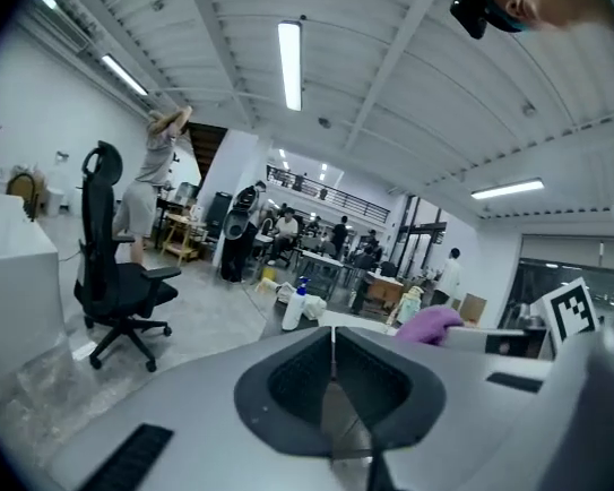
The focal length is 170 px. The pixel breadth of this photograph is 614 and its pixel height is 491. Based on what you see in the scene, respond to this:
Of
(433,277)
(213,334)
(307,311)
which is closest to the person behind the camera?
(307,311)

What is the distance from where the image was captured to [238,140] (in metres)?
3.08

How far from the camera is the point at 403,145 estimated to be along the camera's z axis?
85.66 inches

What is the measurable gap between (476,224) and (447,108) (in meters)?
3.42

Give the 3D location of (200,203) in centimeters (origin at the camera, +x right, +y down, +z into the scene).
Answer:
(-216.8, -84.8, 318.7)

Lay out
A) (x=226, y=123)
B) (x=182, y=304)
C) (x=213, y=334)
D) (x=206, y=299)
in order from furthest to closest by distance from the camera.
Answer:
(x=226, y=123) > (x=206, y=299) > (x=182, y=304) > (x=213, y=334)

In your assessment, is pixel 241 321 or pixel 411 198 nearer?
pixel 241 321

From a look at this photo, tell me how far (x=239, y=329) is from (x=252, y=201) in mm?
1627

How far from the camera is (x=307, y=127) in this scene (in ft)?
8.81

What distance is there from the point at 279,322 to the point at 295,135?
3.34 metres

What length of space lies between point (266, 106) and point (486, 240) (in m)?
5.41

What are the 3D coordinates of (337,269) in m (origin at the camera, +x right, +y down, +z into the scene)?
(0.534, 0.431, 2.950)

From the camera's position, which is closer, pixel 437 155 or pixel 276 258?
pixel 437 155

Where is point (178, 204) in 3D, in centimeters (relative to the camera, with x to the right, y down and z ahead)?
(-235.2, -73.5, 272.8)

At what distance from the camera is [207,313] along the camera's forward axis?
5.059 feet

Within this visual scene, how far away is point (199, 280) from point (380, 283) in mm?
2778

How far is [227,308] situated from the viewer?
70.63 inches

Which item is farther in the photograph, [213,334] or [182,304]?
[182,304]

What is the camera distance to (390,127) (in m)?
1.93

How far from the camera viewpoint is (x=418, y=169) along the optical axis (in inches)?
101.47

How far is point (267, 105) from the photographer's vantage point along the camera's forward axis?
2360 mm

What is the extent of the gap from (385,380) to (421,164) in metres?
3.39

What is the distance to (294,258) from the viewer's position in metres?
3.65
